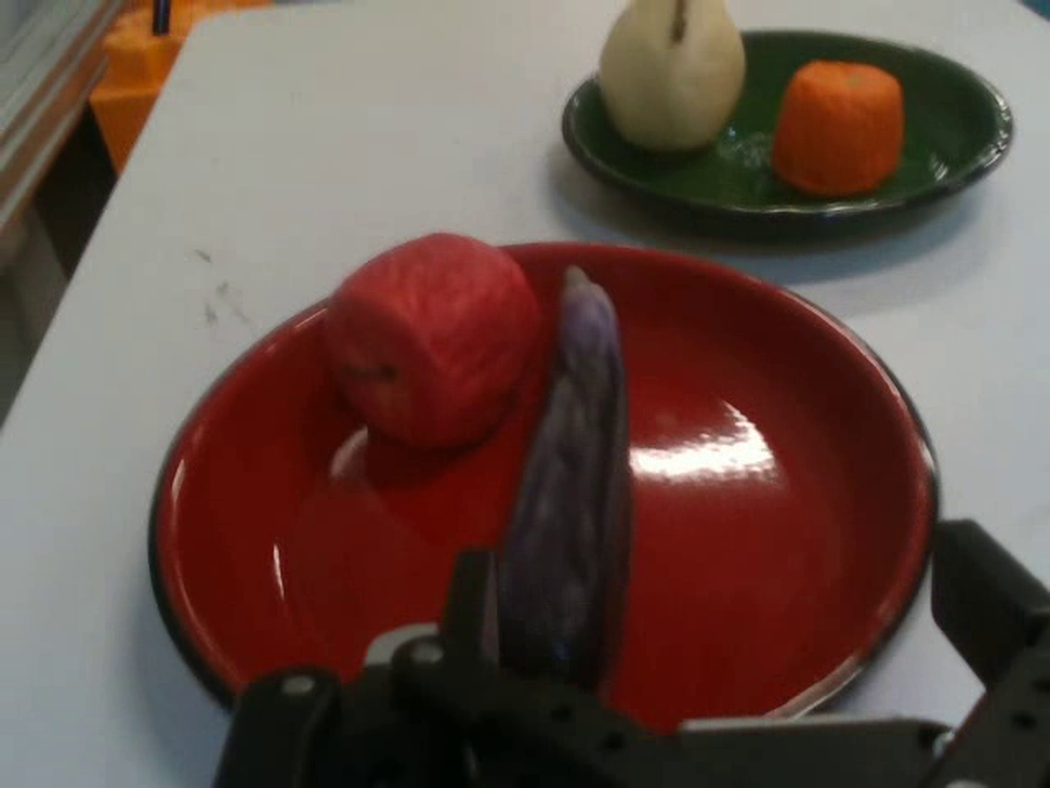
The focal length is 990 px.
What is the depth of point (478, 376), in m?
0.34
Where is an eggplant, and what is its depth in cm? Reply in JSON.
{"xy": [570, 491], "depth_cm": 29.4}
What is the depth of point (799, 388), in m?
0.36
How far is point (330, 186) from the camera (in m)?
0.54
